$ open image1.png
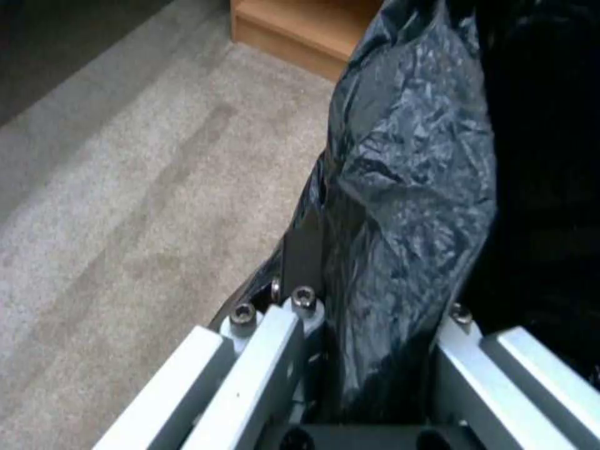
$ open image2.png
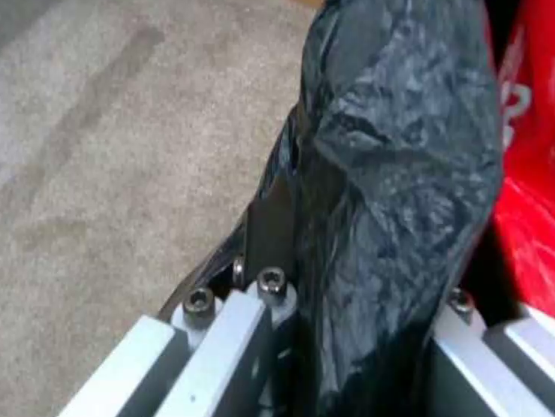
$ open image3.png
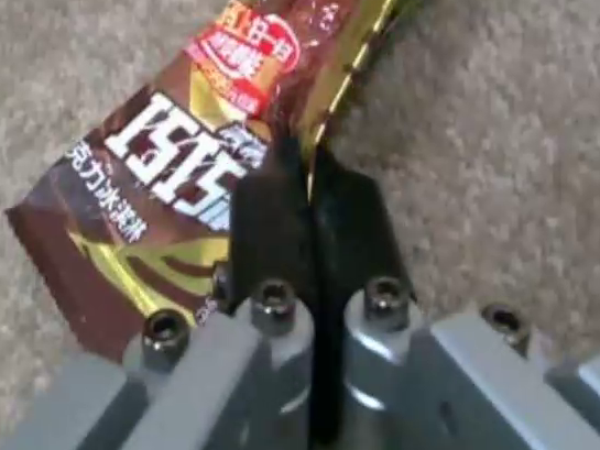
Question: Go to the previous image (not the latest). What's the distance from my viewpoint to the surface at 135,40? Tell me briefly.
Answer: 0.607 metres, roughly.

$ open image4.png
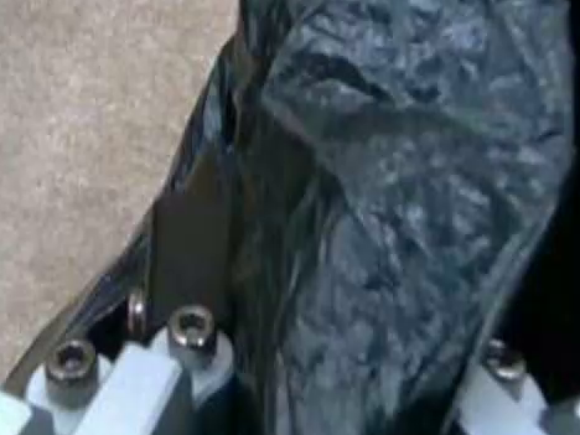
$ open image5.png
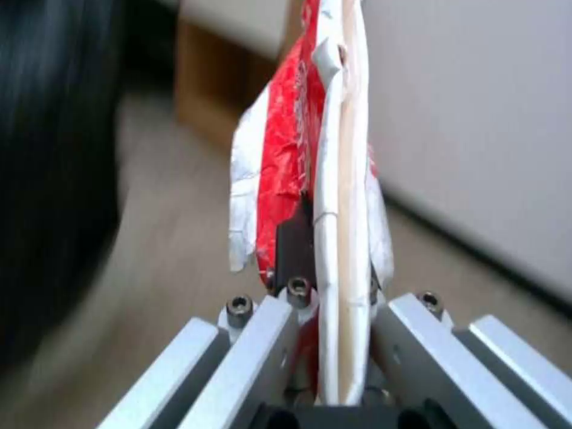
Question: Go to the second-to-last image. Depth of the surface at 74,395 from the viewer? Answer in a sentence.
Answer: Its depth is about 0.088 metres.

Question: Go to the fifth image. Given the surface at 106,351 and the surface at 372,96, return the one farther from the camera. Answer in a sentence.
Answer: The more distant is the surface at 372,96.

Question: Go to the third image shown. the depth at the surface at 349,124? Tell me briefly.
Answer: Estimated at 0.130 metres.

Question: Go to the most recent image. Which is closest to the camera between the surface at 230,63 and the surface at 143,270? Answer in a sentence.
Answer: The surface at 143,270 is closest.

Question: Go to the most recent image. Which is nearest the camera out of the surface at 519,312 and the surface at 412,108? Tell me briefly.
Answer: Going with the surface at 519,312.

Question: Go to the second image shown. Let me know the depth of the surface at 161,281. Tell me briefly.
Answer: Depth: 0.422 metres.

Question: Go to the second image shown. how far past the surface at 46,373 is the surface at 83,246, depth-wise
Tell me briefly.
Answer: 0.067 metres farther.

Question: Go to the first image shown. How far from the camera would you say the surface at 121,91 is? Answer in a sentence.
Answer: The surface at 121,91 sits about 0.653 metres away.

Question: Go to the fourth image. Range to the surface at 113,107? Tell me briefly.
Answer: Roughly 0.508 metres from the viewpoint.

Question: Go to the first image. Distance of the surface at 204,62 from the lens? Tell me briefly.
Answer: Somewhere near 0.743 metres.

